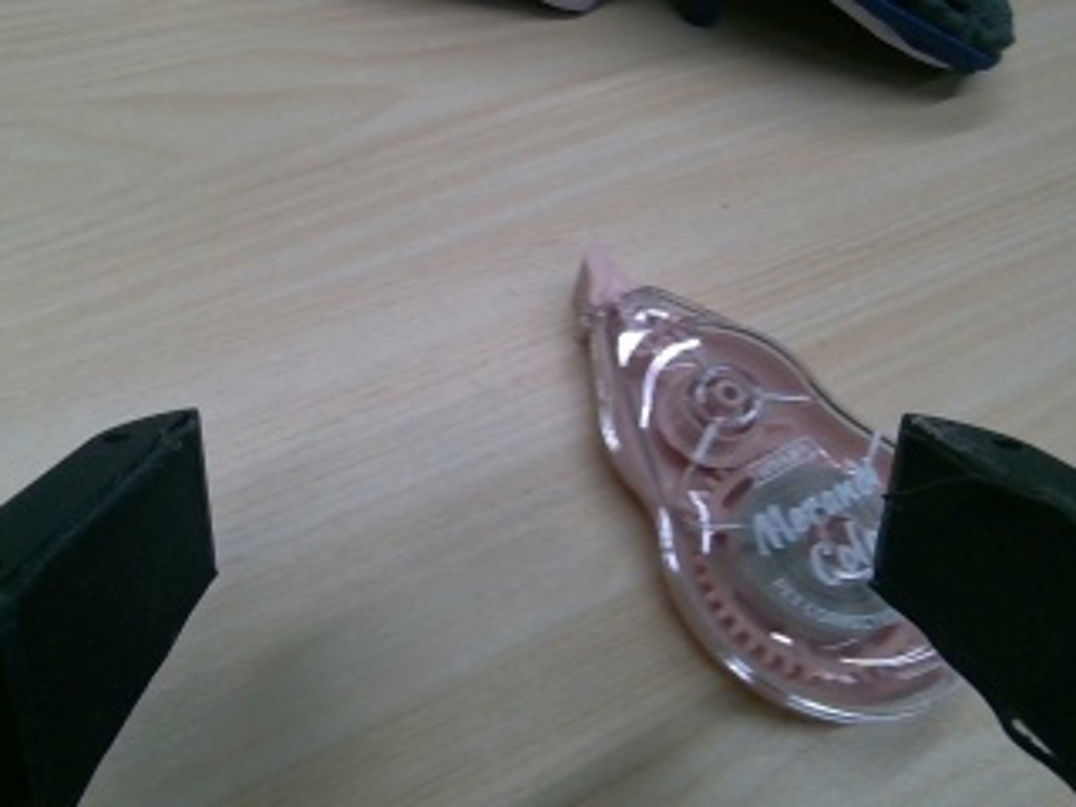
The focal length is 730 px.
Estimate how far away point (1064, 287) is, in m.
0.17
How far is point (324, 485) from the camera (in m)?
0.13
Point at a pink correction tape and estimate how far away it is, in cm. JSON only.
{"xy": [748, 462], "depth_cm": 12.5}
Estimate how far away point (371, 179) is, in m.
0.17
